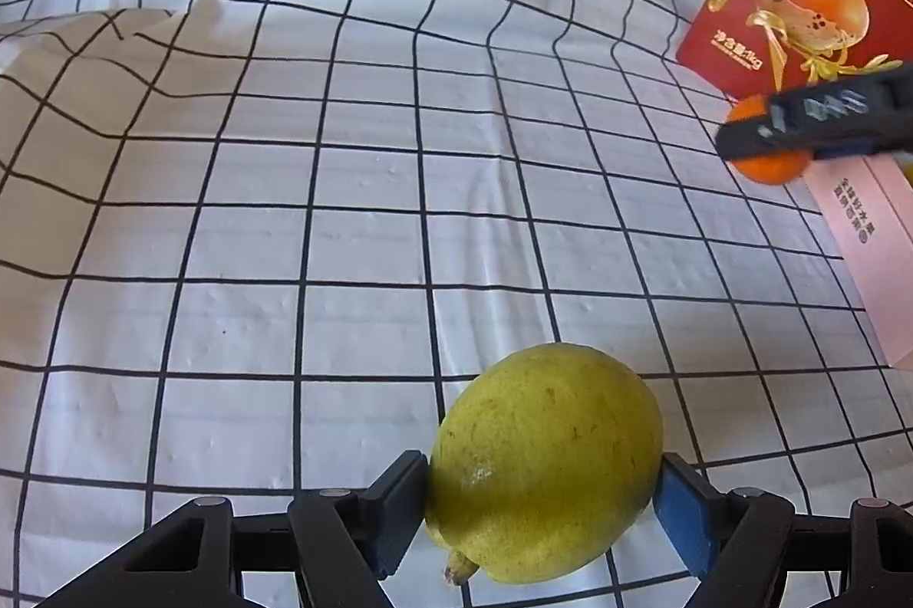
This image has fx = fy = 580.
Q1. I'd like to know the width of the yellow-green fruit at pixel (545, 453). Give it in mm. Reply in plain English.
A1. That'd be about 52 mm.

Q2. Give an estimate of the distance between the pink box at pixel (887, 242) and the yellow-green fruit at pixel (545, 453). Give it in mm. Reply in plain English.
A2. 273 mm or so.

